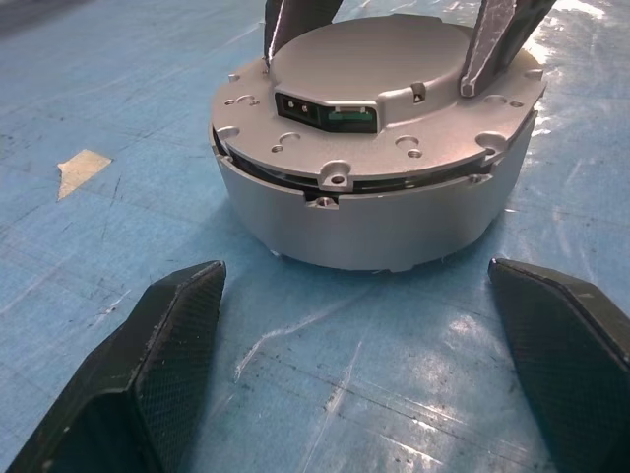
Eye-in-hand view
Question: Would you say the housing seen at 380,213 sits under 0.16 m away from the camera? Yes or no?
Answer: yes

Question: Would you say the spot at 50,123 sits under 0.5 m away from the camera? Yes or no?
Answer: yes

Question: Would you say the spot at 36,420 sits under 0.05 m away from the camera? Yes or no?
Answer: no

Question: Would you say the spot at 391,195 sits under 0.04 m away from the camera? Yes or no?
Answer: no

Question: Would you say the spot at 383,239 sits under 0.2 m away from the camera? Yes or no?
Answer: yes

